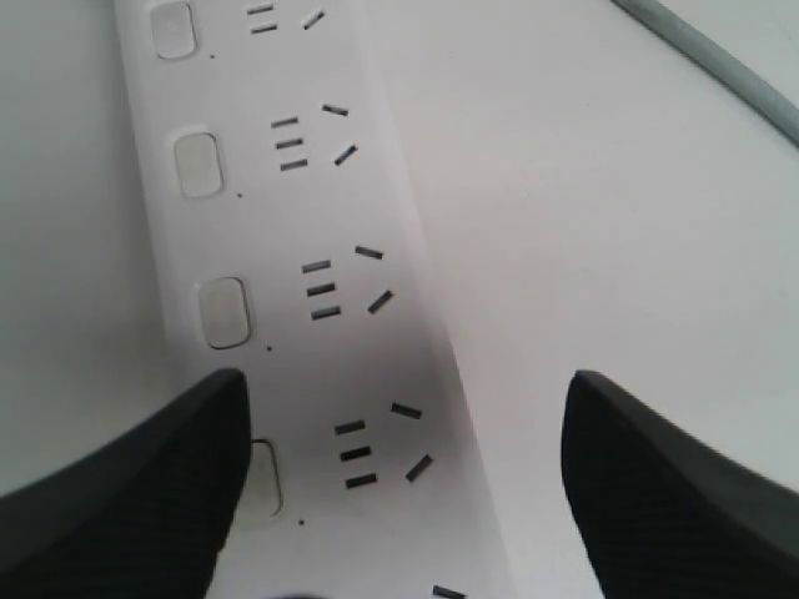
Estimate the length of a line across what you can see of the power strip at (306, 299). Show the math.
True size ≈ 7.0 cm
Edge pixels: (166, 322), (429, 279)
Size in the image = √((429 − 166)² + (322 − 279)²) = 266 px
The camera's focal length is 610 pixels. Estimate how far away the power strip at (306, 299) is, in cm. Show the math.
Distance = focal length × true size ÷ size in the image = 610 × 7.0 ÷ 266 = 16.1 cm
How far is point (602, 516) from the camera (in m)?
0.102
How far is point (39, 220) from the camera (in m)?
0.192
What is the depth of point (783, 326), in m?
0.184
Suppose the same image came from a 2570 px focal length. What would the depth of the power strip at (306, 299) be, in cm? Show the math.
Distance = focal length × true size ÷ size in the image = 2570 × 7.0 ÷ 266 = 67.6 cm
